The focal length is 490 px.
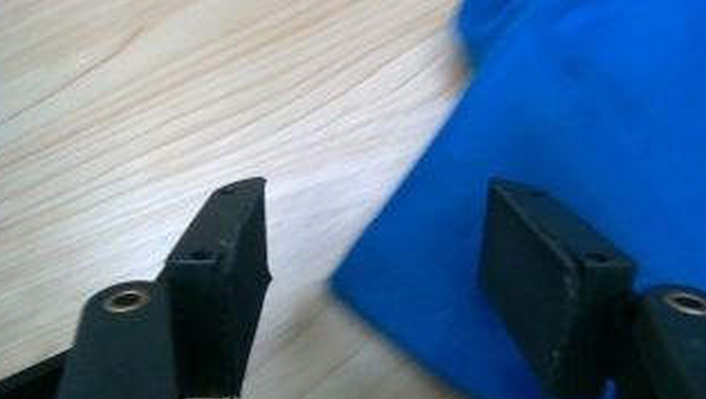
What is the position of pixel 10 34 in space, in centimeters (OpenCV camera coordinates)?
(-12.3, -5.9, 17.1)

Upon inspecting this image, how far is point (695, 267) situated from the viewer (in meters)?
0.112

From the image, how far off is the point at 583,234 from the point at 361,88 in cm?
8.3

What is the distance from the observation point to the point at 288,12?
16.3cm

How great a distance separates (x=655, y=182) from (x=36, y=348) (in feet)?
0.529

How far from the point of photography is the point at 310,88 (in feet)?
0.486

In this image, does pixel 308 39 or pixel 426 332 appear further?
pixel 308 39

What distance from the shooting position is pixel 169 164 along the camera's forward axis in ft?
0.460

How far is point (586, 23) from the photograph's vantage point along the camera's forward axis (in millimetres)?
146

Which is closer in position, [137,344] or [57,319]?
[137,344]

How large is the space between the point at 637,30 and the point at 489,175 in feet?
0.235

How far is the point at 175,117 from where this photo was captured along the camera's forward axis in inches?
5.82

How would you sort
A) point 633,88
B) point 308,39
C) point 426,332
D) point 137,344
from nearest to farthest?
point 137,344, point 426,332, point 633,88, point 308,39

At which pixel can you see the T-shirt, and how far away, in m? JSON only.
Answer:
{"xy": [646, 115], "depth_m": 0.132}

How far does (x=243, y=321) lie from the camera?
0.083 m

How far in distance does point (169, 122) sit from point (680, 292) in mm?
134

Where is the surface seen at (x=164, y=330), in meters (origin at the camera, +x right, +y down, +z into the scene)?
(-0.025, 0.017, 0.062)

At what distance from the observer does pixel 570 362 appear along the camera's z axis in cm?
7.7
